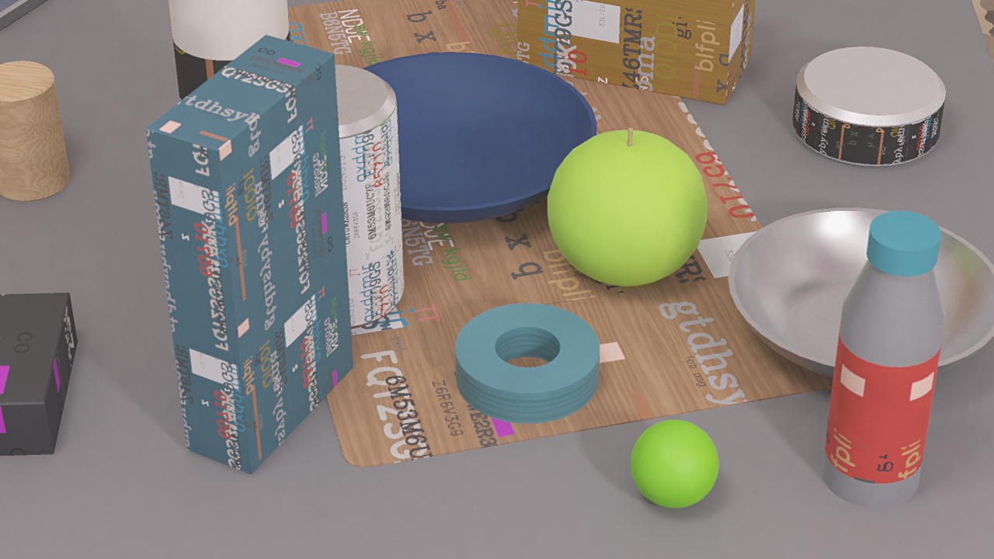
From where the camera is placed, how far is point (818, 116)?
1129 millimetres

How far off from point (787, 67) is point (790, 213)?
0.158 m

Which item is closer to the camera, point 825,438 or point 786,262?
point 825,438

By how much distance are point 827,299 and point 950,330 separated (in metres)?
0.065

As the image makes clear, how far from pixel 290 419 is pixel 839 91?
1.278 ft

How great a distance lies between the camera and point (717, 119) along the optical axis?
117.8 cm

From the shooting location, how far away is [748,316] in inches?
38.29

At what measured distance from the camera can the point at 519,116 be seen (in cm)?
115.7

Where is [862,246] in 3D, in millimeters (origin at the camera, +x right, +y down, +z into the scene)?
(191, -17, 1045)

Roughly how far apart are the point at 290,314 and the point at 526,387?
119mm

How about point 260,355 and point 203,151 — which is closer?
point 203,151

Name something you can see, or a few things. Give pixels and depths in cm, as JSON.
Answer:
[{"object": "bottle", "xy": [886, 365], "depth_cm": 86.0}, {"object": "ball", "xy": [674, 463], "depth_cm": 88.5}]

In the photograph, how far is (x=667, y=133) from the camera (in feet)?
3.821

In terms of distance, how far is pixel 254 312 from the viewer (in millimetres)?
886

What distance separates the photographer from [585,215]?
1002 mm

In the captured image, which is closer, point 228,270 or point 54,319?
point 228,270

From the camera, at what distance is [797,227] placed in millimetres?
1041

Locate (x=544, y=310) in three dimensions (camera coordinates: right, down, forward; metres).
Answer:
(0.024, 0.015, 0.997)
